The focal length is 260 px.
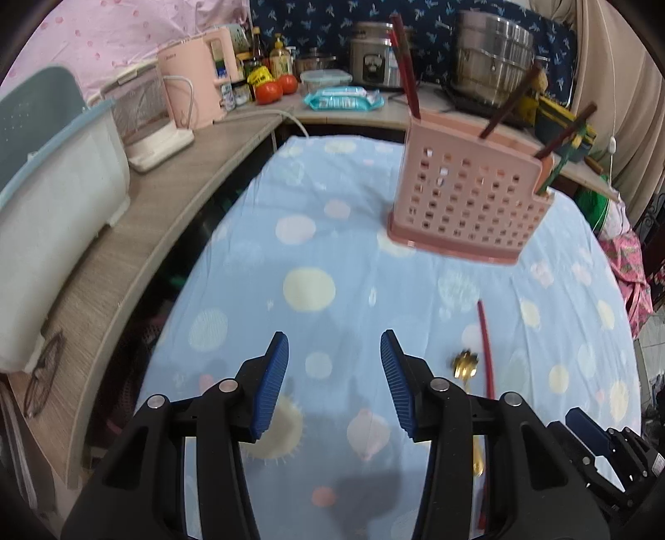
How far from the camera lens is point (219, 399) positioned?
0.225 ft

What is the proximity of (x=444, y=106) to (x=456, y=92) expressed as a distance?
0.096 meters

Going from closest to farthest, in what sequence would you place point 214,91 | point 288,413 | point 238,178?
1. point 288,413
2. point 238,178
3. point 214,91

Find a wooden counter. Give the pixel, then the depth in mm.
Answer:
(175, 187), 322 mm

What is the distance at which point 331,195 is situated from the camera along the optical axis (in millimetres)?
348

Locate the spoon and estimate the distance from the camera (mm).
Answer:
(466, 366), 196 mm

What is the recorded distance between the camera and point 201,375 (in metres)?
0.202

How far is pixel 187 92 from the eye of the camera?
0.400 metres

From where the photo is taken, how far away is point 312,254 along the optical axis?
28.4 cm

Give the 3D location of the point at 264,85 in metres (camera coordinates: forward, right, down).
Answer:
(0.597, -0.205, -0.547)

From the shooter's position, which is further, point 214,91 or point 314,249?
point 214,91

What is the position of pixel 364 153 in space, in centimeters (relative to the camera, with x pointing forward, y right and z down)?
(42.7, 5.6, -20.9)

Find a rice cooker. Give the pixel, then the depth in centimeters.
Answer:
[374,62], 60.4 centimeters

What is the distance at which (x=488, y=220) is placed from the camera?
23.8cm

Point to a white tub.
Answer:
[54, 200]

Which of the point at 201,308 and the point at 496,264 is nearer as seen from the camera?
the point at 201,308

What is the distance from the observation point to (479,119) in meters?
0.580

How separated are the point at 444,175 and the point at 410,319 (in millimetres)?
143

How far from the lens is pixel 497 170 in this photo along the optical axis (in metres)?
0.192

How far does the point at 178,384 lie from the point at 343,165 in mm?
385

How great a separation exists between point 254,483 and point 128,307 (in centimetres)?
21.0

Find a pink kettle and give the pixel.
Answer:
[195,92]
